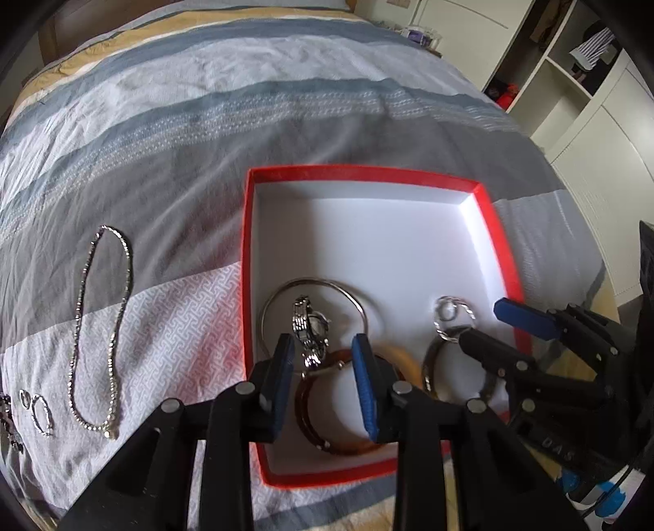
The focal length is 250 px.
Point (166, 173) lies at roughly 7 inches from the camera.
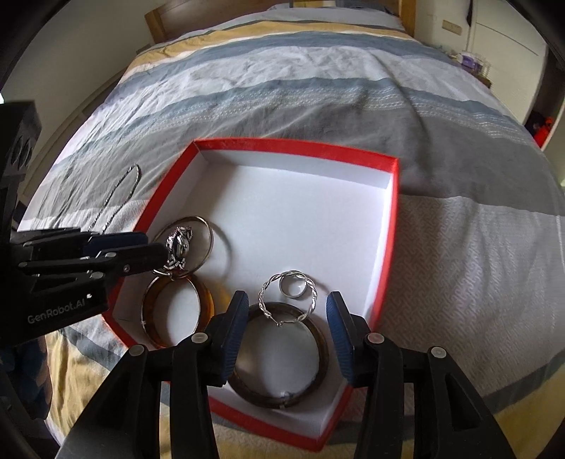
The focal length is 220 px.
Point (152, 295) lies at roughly 7 inches from the camera.
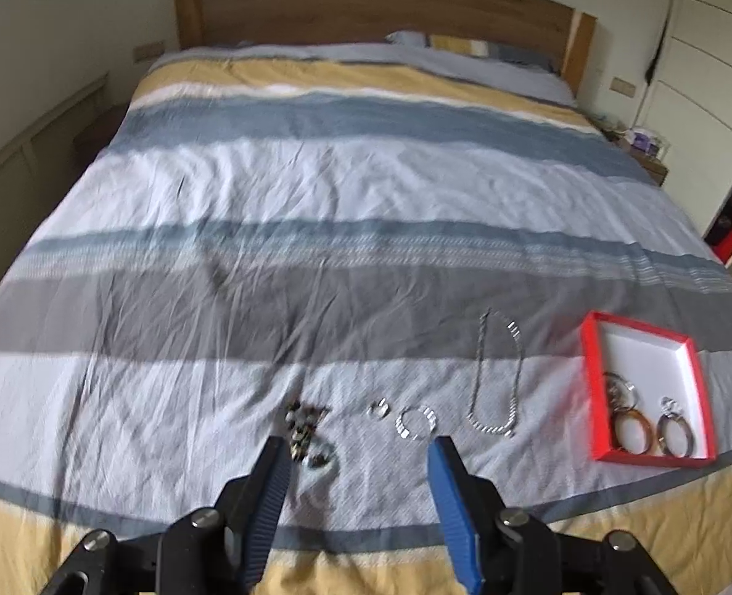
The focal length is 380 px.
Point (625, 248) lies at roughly 24 inches from the camera.
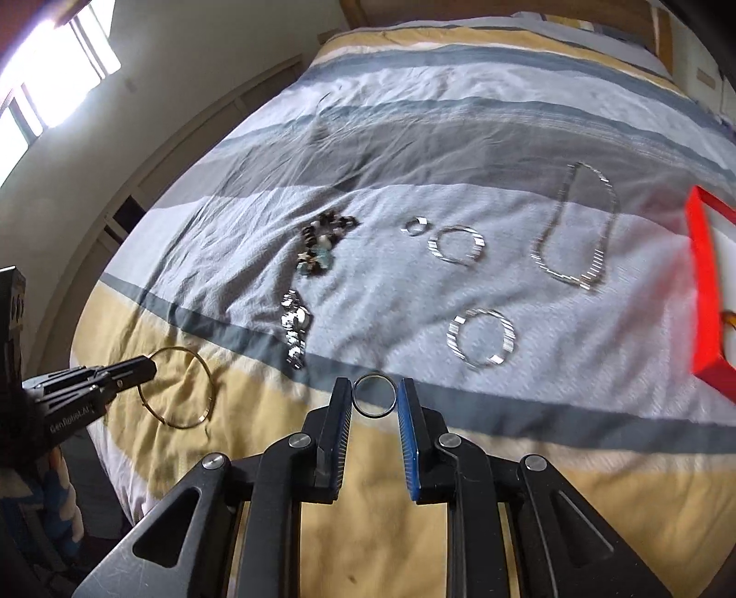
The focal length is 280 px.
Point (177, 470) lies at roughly 7 inches from the camera.
